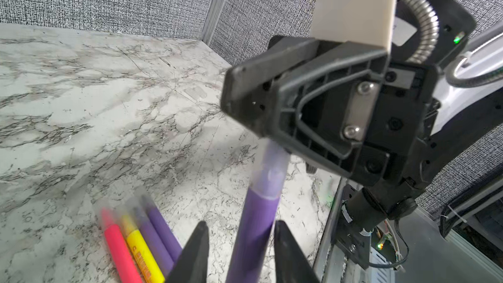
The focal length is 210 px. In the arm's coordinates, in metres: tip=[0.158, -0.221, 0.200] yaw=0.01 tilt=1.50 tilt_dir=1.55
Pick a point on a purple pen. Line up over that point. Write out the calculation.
Purple pen: at (252, 231)
Spot straight below the gripper: (239, 229)
Offset right in the picture ≈ 0.001 m
Offset up in the picture ≈ -0.006 m
Picture right, in the arm's axes = (cos(yaw), sin(yaw)) = (cos(0.01), sin(0.01)) = (1.000, 0.010)
Picture up, in the arm's axes = (-sin(yaw), cos(yaw)) = (-0.010, 1.000)
Move = offset right × picture right + offset up × picture up = 0.001 × (1.000, 0.010) + (-0.006) × (-0.010, 1.000) = (0.001, -0.006) m
Goal = tip + move = (0.158, -0.221) + (0.001, -0.006) = (0.159, -0.227) m
Distance to move = √(0.001² + (-0.006)²) = 0.006 m
Lined up before the move (within 0.02 m)? 0.006 < 0.02, so yes
